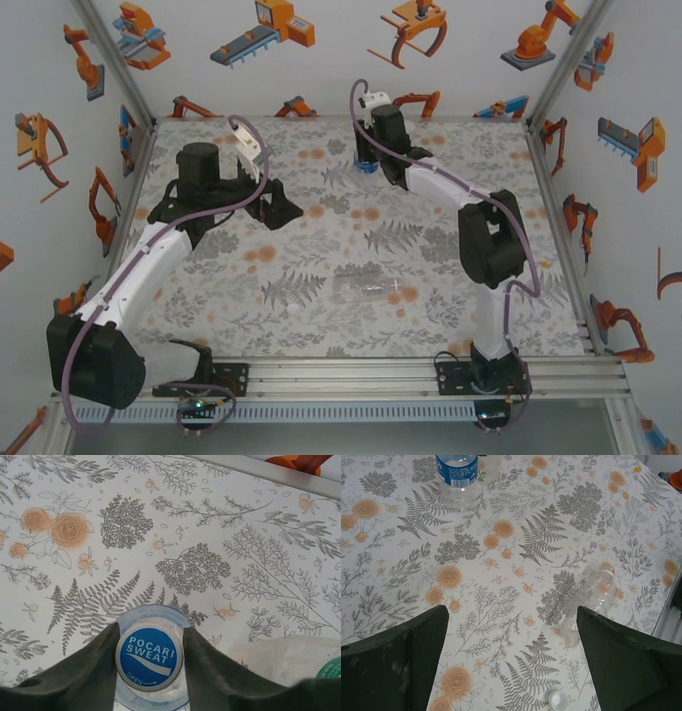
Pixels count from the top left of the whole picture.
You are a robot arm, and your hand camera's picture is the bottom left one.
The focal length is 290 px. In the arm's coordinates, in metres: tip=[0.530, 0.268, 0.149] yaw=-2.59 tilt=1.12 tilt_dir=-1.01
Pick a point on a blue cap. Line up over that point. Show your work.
Blue cap: pixel (149, 658)
Going straight down, the gripper lands at: (151, 632)
Gap right in the picture ≈ 0.001 m
Gap up in the picture ≈ -0.014 m
Picture right, in the arm's axes = (cos(yaw), sin(yaw)) = (cos(-2.59), sin(-2.59)) = (-0.852, -0.524)
Picture up, in the arm's axes = (-sin(yaw), cos(yaw)) = (0.524, -0.852)
Move = gap right * picture right + gap up * picture up = 0.001 * (-0.852, -0.524) + (-0.014) * (0.524, -0.852) = (-0.008, 0.011) m
New position = tip + move = (0.530, 0.268) + (-0.008, 0.011) = (0.522, 0.279) m
Length of the move = sqrt((-0.008)^2 + 0.011^2) = 0.014 m
Already lined up (within 0.02 m)? 0.014 < 0.02, so yes
